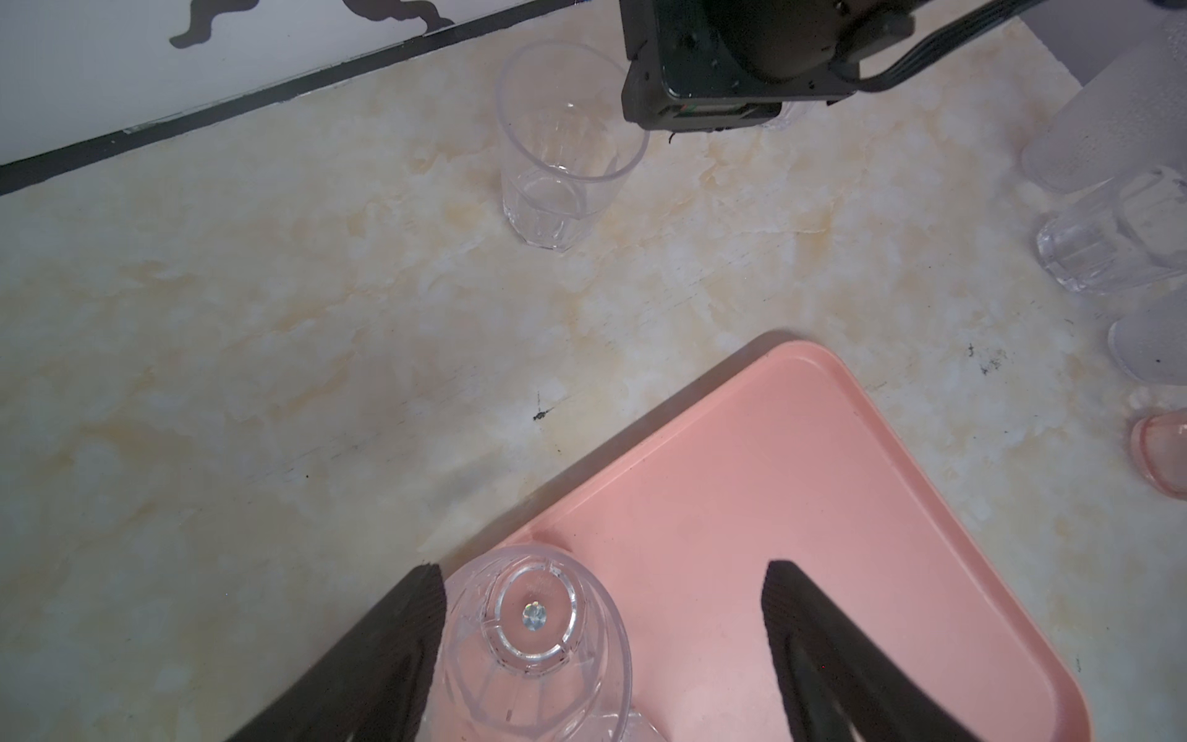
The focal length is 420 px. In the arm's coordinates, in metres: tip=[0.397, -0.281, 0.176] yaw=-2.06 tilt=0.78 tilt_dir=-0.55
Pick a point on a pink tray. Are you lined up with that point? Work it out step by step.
Pink tray: pixel (781, 472)
Going straight down, the gripper lands at: (581, 534)
Gap right in the picture ≈ 0.128 m
Gap up in the picture ≈ 0.033 m
Picture right, in the arm's axes = (cos(yaw), sin(yaw)) = (cos(-2.06), sin(-2.06)) = (-0.470, -0.883)
Picture up, in the arm's axes = (-sin(yaw), cos(yaw)) = (0.883, -0.470)
Move = gap right × picture right + gap up × picture up = 0.128 × (-0.470, -0.883) + 0.033 × (0.883, -0.470) = (-0.031, -0.129) m
Goal = tip + move = (0.397, -0.281) + (-0.031, -0.129) = (0.366, -0.410) m
Length of the move = √((-0.031)² + (-0.129)²) = 0.133 m
Lined up (within 0.02 m)? 0.133 ≥ 0.02, so no
